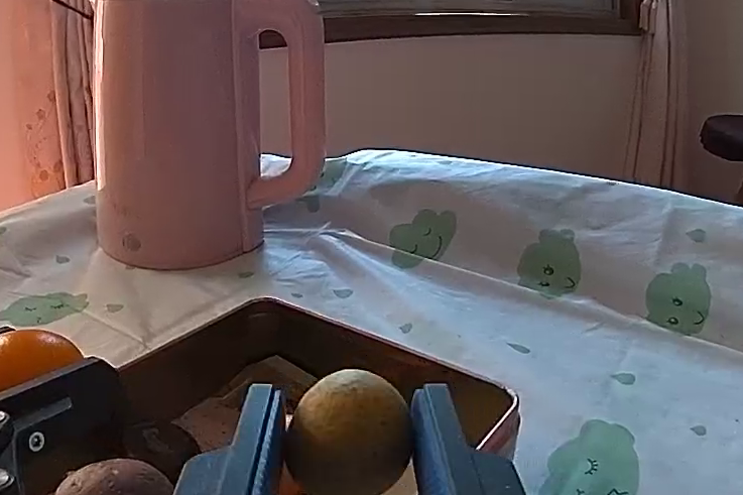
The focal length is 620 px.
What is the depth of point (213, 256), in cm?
46.3
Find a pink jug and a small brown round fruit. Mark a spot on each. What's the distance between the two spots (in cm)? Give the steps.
Pink jug: pixel (186, 192), depth ≈ 44.1 cm
Small brown round fruit: pixel (348, 442), depth ≈ 10.9 cm
Difference across the image ≈ 13.6 cm
Depth difference = 44.1 − 10.9 = 33.2 cm
Total distance = √(difference across the image² + depth difference²) = √(13.6² + 33.2²) = 35.9 cm
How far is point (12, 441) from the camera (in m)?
0.12
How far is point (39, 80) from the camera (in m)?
0.93
